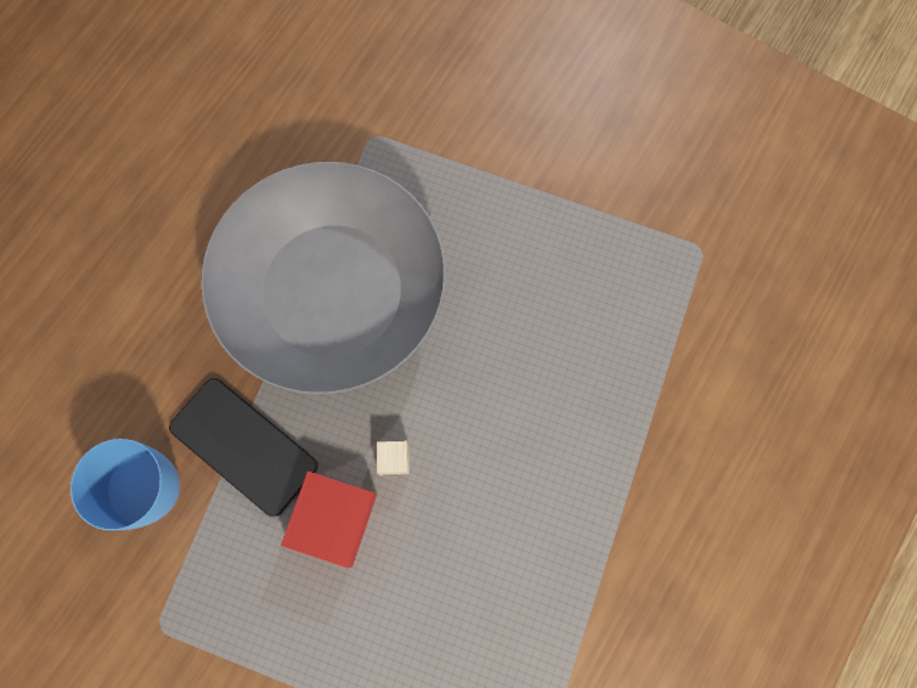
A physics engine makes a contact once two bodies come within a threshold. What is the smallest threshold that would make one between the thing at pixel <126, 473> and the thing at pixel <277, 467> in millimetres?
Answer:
about 20 mm
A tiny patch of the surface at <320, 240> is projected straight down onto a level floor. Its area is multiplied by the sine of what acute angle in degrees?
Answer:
about 90 degrees
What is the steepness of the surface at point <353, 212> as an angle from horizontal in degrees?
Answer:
about 41 degrees
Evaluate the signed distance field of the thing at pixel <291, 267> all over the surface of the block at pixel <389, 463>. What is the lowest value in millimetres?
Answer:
about 58 mm
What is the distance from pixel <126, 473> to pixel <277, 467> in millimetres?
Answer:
about 149 mm
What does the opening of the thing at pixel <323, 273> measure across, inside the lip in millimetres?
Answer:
about 236 mm
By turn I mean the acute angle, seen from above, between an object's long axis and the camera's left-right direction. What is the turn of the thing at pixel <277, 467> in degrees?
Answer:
about 38 degrees
